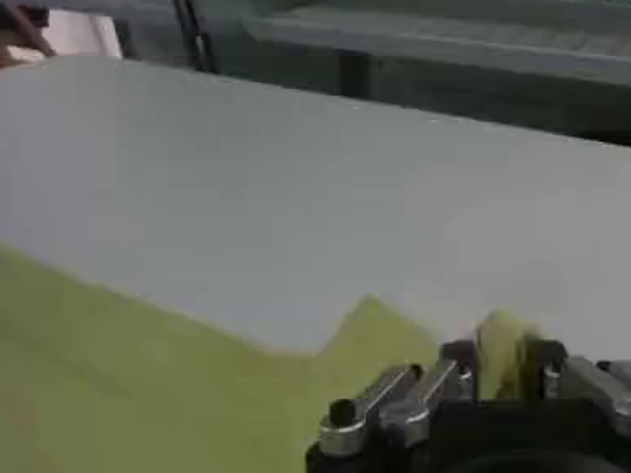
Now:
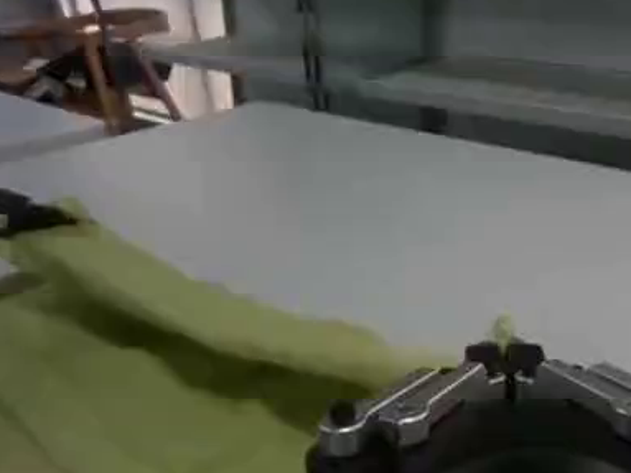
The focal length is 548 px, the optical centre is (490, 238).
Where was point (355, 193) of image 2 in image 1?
[154, 203]
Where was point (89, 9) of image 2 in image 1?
out of view
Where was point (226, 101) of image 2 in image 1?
[116, 51]
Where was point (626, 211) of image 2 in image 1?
[581, 214]
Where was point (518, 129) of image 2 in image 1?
[453, 72]
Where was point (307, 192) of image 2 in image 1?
[75, 205]
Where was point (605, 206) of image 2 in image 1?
[548, 206]
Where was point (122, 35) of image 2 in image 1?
out of view
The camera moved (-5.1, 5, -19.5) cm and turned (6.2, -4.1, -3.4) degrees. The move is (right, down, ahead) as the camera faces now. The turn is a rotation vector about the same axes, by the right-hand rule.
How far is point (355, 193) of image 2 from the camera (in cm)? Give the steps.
In image 1: (154, 203)
Lens distortion: small
Without the rotation = (154, 203) rotated by (-6.2, 4.1, 3.4) degrees = (207, 245)
Disparity in x = 207 - 355 = -148 px
Pixels from centre = 207 - 490 = -283 px
Depth = (focal length * move right - pixels from centre * move ahead) / disparity = (548 * (-5.1) - (-283) * (-19.5)) / (-148) = (-2794.8 - 5518.5) / (-148) = -8313.3 / (-148) = 56.2 cm
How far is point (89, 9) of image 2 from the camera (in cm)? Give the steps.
In image 1: out of view, so can't triangulate
Depth by eye ≈ 311.6 cm
